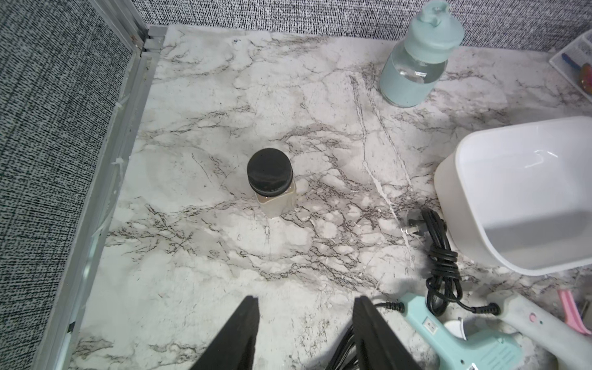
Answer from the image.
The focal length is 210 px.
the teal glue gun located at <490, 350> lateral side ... right
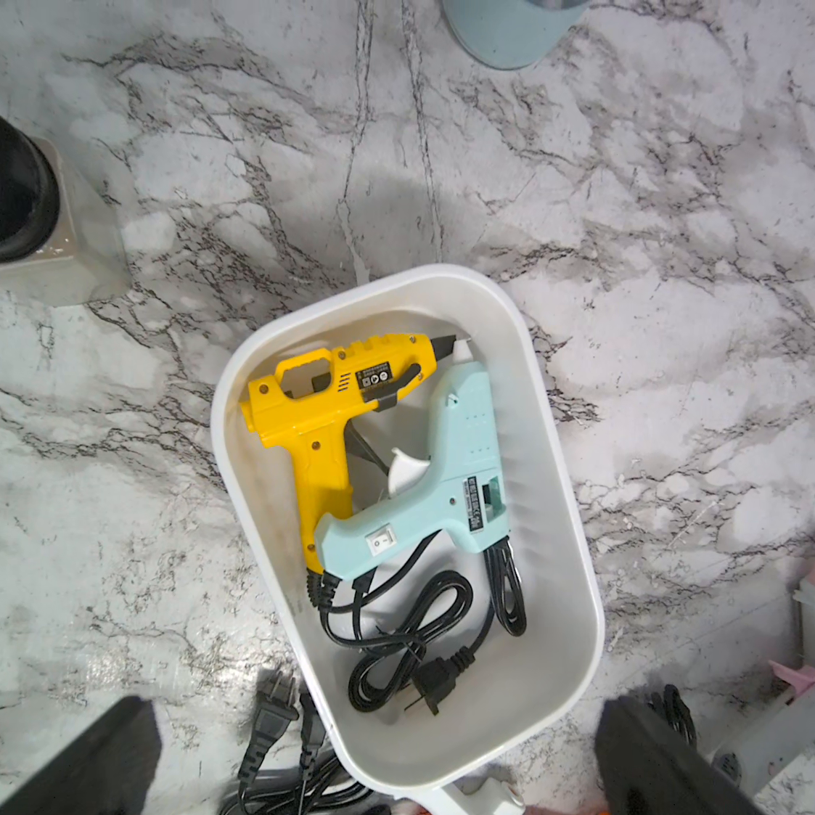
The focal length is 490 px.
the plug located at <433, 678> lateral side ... right
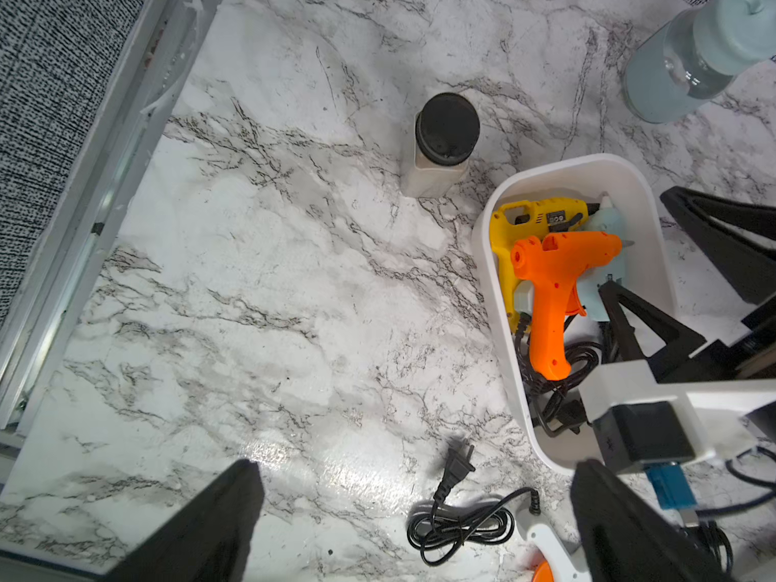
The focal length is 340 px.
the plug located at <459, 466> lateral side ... right
